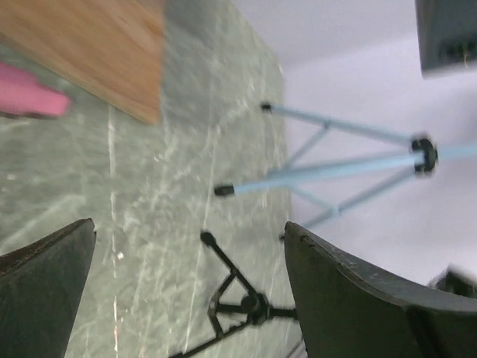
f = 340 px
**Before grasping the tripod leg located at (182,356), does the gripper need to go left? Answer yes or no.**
yes

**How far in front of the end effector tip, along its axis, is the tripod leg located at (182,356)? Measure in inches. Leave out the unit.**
0.5

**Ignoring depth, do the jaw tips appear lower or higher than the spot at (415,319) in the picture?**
higher

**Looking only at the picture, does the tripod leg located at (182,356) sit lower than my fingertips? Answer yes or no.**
yes

